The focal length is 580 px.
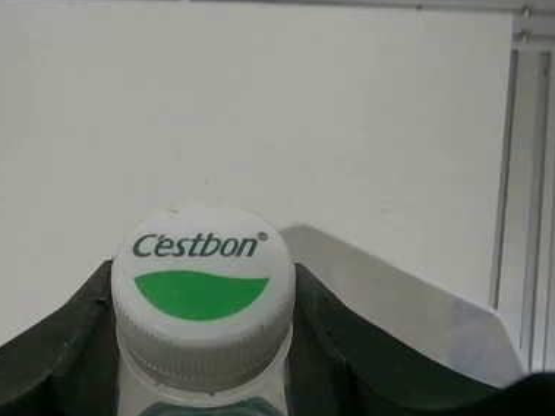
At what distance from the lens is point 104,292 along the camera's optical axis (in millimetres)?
119

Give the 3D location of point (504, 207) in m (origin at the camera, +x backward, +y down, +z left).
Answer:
(-0.536, -0.001, -0.201)

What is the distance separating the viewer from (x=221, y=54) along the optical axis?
0.623 metres

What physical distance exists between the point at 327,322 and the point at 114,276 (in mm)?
45

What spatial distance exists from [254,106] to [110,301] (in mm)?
496

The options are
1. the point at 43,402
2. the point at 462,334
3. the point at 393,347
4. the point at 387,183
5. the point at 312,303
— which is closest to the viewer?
the point at 43,402

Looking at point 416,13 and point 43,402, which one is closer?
point 43,402

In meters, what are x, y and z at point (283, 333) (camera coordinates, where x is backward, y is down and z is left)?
(-0.120, 0.026, -0.001)

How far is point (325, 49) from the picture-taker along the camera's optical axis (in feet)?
1.986

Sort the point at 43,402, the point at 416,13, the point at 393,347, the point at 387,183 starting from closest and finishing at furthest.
the point at 43,402
the point at 393,347
the point at 387,183
the point at 416,13

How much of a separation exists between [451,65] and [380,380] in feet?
1.802

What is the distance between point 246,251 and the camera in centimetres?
12.0

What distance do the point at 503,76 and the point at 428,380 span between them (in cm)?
54.5

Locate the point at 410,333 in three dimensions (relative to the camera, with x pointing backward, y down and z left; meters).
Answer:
(-0.240, 0.050, -0.053)

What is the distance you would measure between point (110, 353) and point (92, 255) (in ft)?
1.568

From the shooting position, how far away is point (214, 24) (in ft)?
2.089

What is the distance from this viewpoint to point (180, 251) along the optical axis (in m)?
0.120

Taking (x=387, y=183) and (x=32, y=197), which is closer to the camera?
(x=387, y=183)

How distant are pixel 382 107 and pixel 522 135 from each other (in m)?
0.128

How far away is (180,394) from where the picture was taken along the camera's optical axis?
0.377 feet

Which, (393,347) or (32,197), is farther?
(32,197)

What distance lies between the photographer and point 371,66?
591 mm

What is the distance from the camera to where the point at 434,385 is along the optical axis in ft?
0.246
